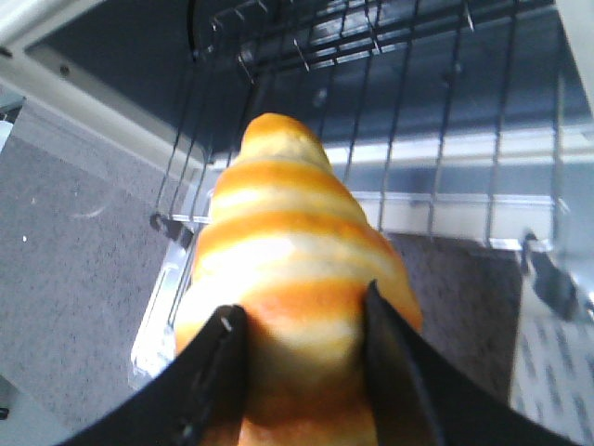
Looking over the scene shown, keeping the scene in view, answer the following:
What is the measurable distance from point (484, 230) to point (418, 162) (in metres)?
0.05

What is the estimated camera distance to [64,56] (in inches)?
10.68

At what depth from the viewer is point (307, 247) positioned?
117 mm

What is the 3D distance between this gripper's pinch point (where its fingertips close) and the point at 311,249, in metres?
0.02

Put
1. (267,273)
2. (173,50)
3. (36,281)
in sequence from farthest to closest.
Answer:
(36,281), (173,50), (267,273)

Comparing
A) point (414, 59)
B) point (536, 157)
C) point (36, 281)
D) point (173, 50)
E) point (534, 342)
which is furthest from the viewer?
point (36, 281)

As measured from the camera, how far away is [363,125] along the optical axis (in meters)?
0.29

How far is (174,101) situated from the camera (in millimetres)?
332

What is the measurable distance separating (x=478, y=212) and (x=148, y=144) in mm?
226

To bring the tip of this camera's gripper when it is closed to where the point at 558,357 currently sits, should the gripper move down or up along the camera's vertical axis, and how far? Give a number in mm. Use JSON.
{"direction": "down", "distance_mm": 22}

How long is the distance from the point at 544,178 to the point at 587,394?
0.287 ft

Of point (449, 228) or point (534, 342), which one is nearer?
point (534, 342)

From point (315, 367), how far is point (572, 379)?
0.376 feet

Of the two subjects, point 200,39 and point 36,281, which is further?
point 36,281

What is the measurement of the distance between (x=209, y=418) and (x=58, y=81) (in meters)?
0.26

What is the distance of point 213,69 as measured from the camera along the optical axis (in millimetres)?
354

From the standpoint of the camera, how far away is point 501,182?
0.692 ft

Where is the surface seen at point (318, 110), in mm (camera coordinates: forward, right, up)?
(324, 17, 72)

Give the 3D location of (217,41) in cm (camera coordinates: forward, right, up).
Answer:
(35.0, -5.8, 13.0)

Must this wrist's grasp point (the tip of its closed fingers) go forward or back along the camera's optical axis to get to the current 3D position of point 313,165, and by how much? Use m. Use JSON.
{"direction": "forward", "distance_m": 0.028}

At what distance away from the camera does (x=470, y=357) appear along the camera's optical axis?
0.23m

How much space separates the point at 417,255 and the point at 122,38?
23.1cm

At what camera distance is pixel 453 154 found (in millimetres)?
230

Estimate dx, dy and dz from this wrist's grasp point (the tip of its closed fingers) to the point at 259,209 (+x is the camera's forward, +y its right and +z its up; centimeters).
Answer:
(1.0, -1.3, 3.3)

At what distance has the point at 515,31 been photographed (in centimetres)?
25.2

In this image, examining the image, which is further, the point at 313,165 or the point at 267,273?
the point at 313,165

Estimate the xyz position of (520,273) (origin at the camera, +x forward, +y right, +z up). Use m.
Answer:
(0.228, 0.112, -0.030)
